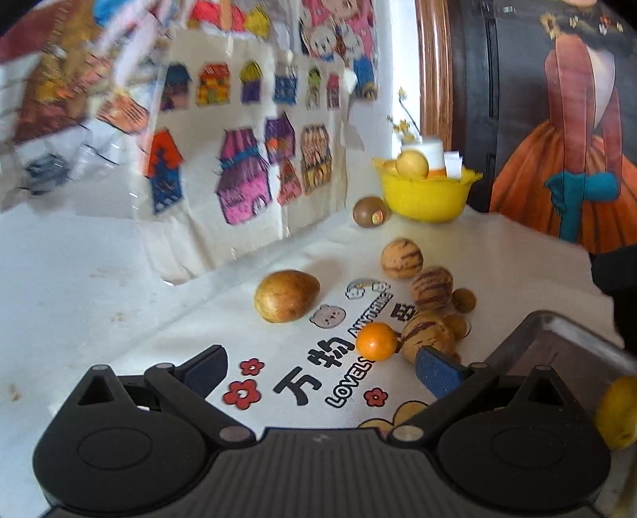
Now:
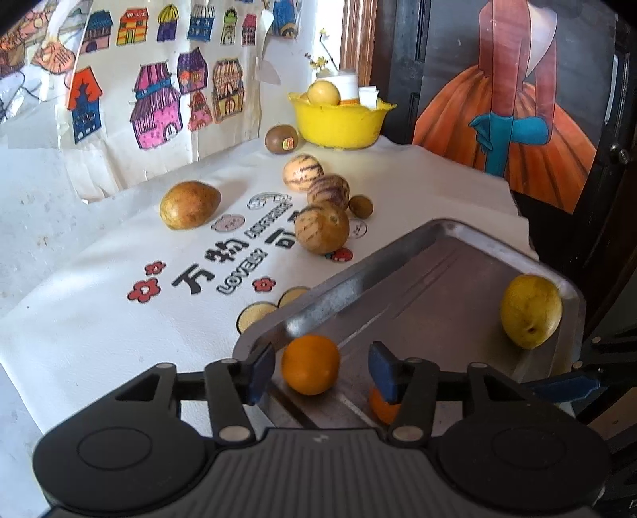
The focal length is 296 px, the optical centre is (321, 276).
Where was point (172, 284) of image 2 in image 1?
[274, 390]
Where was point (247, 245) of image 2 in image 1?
[353, 347]
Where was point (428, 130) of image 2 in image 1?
[505, 192]
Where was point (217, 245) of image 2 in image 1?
[320, 345]
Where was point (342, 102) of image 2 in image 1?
[430, 173]
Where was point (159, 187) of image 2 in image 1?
[246, 264]
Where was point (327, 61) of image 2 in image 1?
[409, 124]
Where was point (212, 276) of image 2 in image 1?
[319, 384]
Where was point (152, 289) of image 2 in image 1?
[251, 394]
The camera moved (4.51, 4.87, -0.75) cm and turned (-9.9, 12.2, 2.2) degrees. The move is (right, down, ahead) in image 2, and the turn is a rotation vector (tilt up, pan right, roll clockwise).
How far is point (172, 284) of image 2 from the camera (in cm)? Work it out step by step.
Same point in image 1: (274, 390)
Lens distortion: too large to triangulate
Depth ≈ 23.2 cm
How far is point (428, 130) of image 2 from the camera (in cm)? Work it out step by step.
Same point in image 1: (505, 192)
Lens distortion: too large to triangulate
Depth ≈ 76.9 cm
